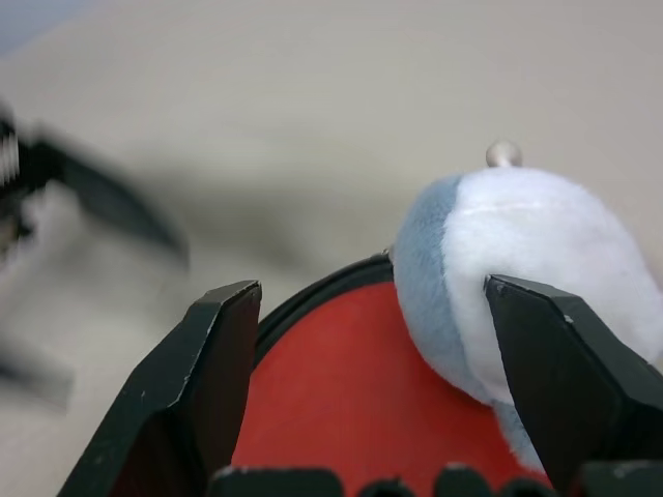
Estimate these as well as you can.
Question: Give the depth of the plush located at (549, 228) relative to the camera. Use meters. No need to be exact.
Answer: 0.11 m

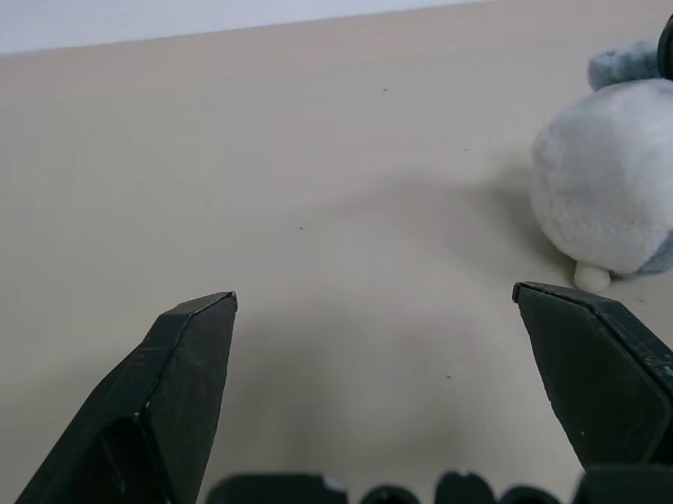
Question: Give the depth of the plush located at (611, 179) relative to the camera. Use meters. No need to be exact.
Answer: 0.15 m

